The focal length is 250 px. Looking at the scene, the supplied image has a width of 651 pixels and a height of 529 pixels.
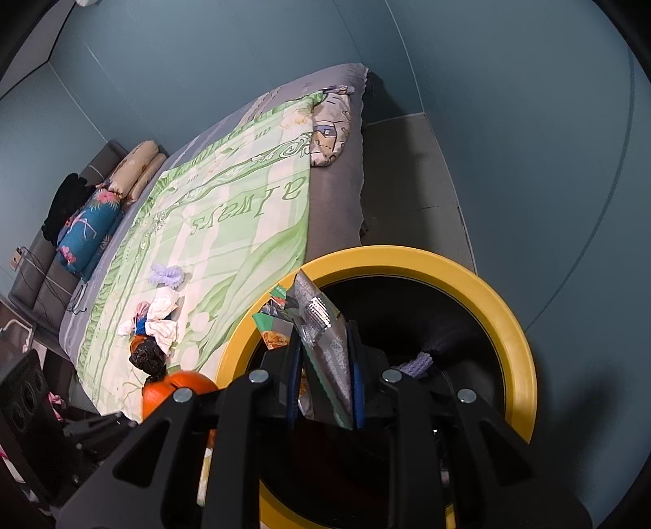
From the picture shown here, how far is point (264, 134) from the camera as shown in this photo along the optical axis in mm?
696

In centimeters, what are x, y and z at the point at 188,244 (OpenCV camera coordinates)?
(-33.4, -4.9, 54.7)

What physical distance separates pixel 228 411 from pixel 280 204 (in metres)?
0.428

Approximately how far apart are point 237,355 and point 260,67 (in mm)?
1689

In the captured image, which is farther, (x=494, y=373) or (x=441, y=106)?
(x=441, y=106)

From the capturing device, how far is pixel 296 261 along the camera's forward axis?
14.63 inches

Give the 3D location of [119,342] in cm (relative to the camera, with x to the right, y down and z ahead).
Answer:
(-56.7, 21.5, 49.0)

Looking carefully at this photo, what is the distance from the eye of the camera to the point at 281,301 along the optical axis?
0.125m

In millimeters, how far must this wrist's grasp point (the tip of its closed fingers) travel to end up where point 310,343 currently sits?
35

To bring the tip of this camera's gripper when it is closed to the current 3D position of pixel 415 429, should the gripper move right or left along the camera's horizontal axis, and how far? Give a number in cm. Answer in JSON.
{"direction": "right", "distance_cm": 2.4}

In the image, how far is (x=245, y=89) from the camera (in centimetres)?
133.1

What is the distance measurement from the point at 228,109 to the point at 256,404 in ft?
6.379

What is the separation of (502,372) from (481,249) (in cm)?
57.1

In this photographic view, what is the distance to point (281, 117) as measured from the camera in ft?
2.248

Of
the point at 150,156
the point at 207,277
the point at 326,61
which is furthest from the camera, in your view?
the point at 150,156

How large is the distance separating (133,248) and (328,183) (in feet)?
2.808

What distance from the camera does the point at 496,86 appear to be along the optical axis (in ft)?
0.731

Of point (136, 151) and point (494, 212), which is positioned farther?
point (136, 151)

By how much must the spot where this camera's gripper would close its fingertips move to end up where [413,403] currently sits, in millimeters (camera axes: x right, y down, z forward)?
(26, 7, -64)

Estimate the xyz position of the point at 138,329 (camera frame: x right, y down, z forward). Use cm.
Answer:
(-38.2, 13.3, 39.2)

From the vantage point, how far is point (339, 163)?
1.823 ft

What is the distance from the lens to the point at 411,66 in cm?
106.2

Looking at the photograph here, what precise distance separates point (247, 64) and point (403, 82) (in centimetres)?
99.2

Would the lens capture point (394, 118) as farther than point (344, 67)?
Yes

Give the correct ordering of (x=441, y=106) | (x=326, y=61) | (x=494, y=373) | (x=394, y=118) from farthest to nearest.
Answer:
(x=394, y=118) > (x=326, y=61) > (x=441, y=106) > (x=494, y=373)

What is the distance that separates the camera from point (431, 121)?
3.782 ft

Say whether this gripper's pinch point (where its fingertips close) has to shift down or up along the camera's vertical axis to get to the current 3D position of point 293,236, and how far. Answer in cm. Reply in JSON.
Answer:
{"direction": "up", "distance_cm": 8.2}
